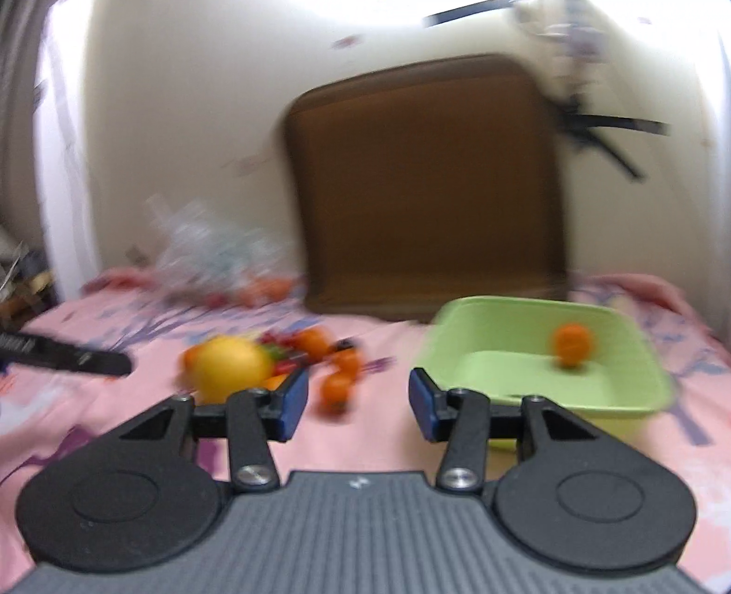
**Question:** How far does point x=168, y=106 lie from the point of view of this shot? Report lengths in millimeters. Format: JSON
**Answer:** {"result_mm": 545}

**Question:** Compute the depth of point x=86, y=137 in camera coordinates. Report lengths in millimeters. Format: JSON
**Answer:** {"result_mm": 653}

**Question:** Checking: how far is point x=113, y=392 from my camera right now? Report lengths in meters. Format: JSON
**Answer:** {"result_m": 0.278}

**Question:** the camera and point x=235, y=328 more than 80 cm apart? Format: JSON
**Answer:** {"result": false}

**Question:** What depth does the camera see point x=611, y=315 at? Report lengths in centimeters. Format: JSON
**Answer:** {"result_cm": 27.0}

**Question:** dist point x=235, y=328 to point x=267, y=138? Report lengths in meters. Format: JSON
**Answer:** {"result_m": 0.314}

